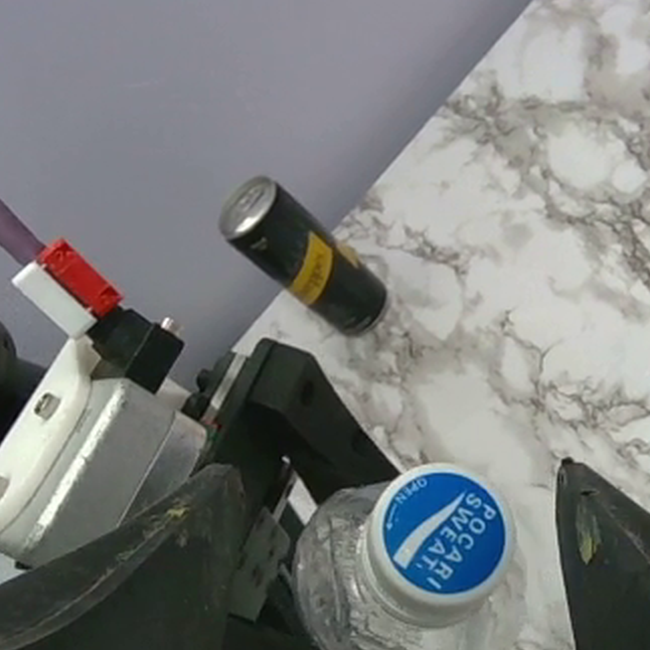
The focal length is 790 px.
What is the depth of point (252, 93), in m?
0.69
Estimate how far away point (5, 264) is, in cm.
65.4
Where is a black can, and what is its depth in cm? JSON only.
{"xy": [268, 224], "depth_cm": 55.5}
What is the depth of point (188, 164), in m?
0.69
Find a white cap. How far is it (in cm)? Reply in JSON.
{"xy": [443, 532], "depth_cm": 15.6}
